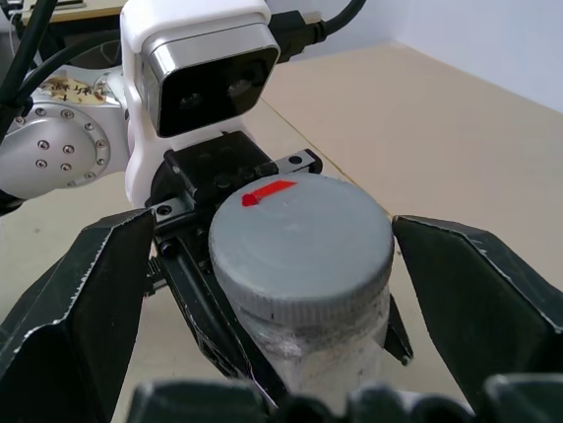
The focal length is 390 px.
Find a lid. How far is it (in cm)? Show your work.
Pixel: (301, 238)
Endpoints: (210, 249), (393, 249)
Apparent size = 393 − 210 = 183 px
Physical size ≈ 4.5 cm
Distance = focal length × physical size / apparent size = 390 × 4.5 / 183 = 9.6 cm
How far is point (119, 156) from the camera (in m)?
0.236
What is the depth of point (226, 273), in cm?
9.4
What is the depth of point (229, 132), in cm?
16.9
